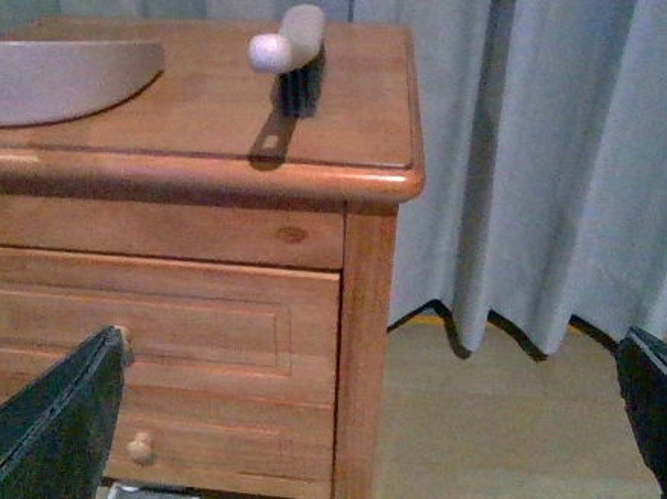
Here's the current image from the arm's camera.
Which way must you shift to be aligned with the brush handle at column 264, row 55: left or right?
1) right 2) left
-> 2
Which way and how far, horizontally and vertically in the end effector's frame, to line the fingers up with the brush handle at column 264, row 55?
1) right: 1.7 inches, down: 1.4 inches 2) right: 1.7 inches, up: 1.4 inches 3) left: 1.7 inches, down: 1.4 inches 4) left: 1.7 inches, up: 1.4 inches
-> 3
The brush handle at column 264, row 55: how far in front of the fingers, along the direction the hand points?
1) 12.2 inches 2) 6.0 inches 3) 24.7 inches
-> 1
